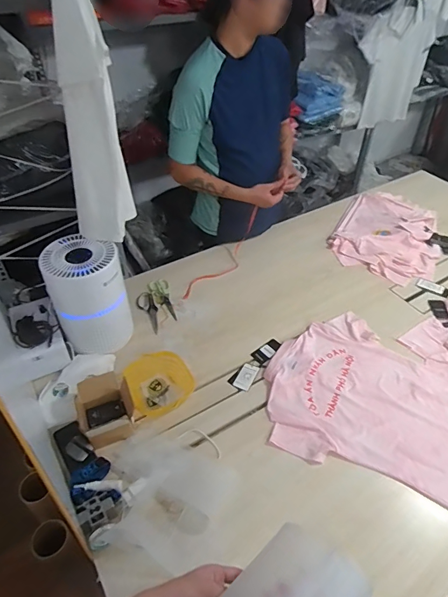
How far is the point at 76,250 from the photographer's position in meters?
1.04

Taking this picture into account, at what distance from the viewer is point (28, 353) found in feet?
3.47

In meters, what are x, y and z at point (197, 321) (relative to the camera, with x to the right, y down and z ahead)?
(-0.085, 0.075, 1.290)

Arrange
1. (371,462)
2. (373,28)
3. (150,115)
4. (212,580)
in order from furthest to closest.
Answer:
(373,28)
(150,115)
(371,462)
(212,580)

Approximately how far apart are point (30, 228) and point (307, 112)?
1913mm

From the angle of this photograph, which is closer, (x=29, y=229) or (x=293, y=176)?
(x=29, y=229)

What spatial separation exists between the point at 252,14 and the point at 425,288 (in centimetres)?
104.5

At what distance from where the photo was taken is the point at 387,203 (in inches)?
69.65

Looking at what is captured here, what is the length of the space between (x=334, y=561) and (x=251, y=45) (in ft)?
4.43

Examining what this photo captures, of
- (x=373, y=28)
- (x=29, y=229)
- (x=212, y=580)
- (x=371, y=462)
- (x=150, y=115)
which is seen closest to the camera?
(x=212, y=580)

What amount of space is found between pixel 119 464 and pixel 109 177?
0.69 meters

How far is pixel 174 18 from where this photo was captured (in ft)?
5.75

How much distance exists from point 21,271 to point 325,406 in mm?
976

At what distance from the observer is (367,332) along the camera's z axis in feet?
4.12

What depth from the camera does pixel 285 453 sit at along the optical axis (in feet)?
3.21

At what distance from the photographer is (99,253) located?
102.7cm

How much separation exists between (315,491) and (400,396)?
0.37m

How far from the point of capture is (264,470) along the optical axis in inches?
37.45

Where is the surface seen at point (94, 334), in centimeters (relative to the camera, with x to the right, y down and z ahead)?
(-38.5, 10.6, 119.7)

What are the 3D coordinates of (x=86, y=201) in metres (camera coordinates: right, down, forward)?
(-0.365, -0.257, 1.071)

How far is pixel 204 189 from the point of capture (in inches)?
54.91

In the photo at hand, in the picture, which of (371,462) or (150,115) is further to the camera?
(150,115)

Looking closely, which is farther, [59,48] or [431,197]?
[431,197]
